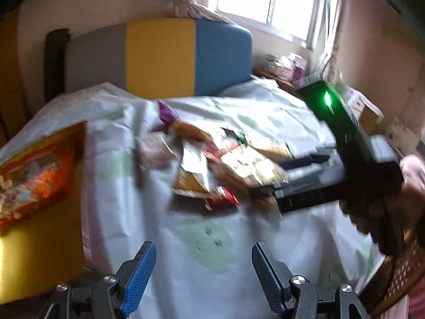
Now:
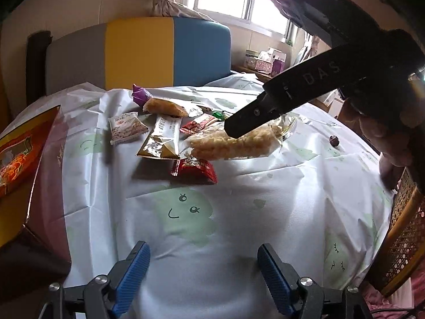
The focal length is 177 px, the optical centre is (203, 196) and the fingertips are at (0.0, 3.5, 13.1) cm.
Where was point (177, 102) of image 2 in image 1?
[202, 125]
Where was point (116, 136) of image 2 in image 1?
[146, 162]
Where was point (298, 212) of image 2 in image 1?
[302, 243]
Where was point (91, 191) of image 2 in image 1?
[128, 219]
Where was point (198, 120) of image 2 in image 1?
[222, 145]
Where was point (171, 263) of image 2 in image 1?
[196, 287]
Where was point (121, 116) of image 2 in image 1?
[148, 137]
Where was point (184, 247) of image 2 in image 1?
[207, 274]
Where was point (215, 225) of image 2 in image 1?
[233, 256]
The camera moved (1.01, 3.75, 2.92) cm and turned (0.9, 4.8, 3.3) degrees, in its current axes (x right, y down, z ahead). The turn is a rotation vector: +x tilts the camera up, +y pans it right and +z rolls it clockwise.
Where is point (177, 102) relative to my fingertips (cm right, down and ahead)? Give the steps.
In image 1: (202, 125)
Lens distortion: too large to triangulate
Estimated depth ≈ 25.1 cm
Right of the camera ≈ -4.2 cm
Down from the camera ≈ -15.0 cm
From the fingertips = (right, down, depth) - fingertips = (-4.2, -15.0, 25.1) - (0.0, 3.5, 13.1) = (-4.2, -18.5, 12.0) cm
Is that point where the fingertips would close? no
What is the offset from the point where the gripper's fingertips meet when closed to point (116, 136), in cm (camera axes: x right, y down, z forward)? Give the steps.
In image 1: (146, 162)
Lens distortion: too large to triangulate
Estimated depth ≈ 19.3 cm
Right of the camera ≈ -10.9 cm
Down from the camera ≈ -7.5 cm
From the fingertips = (right, down, depth) - fingertips = (-10.9, -7.5, 19.3) - (0.0, 3.5, 13.1) = (-10.9, -11.0, 6.2) cm
Is that point where the fingertips would close? no
